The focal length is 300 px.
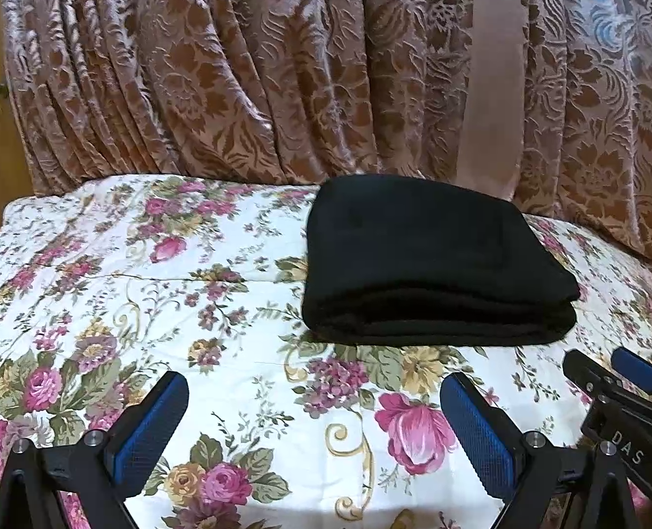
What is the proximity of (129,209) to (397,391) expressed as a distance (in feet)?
1.668

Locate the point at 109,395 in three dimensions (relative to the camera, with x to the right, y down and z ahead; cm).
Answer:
(-18.4, 10.9, 19.0)

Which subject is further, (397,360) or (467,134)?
(467,134)

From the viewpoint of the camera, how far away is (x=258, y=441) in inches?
6.88

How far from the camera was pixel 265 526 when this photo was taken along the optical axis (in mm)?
127

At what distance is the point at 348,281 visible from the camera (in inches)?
9.03

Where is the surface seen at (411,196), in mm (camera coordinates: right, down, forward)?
(105, -84, 354)

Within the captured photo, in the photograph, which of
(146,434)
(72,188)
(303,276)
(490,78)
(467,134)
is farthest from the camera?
(72,188)

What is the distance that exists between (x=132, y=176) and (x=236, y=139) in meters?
0.256

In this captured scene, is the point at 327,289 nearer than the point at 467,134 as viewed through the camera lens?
Yes

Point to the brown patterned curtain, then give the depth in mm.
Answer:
(267,65), 403 mm

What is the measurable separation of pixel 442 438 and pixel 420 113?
1.466 feet

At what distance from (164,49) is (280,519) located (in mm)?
619

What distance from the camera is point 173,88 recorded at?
16.33 inches

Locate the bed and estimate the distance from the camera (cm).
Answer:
(71, 286), 30.3 cm

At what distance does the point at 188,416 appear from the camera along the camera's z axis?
7.27 inches

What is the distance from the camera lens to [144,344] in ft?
0.787

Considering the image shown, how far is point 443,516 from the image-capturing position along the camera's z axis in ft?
0.428

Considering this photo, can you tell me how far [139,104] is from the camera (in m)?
0.425
